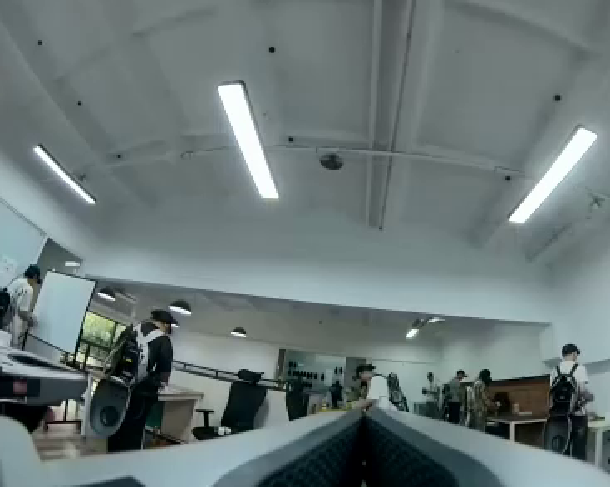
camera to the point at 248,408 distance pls 244.6cm
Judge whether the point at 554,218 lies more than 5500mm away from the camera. No
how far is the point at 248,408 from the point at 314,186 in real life 287.6cm
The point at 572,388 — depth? 124.4cm
